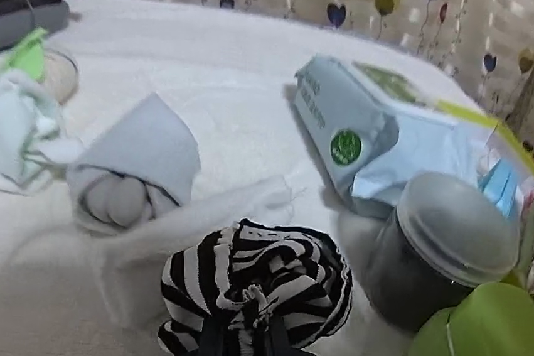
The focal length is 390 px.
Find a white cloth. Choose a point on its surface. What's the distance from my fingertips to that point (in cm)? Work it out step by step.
Where the fingertips would meet: at (238, 321), depth ≈ 13.1 cm
White cloth: at (137, 172), depth ≈ 17.1 cm
Ahead = object depth − fingertip depth = 17.1 − 13.1 = 4.0 cm
Right of the fingertips ≈ -4.6 cm
Down from the fingertips ≈ -5.7 cm
Straight-line distance = √(ahead² + right² + down²) = √(4.0² + (-4.6)² + (-5.7)²) = 8.3 cm
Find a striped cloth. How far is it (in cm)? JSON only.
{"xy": [248, 274], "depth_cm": 11.8}
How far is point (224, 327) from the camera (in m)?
0.11
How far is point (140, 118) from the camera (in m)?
0.19
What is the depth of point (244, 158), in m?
0.26
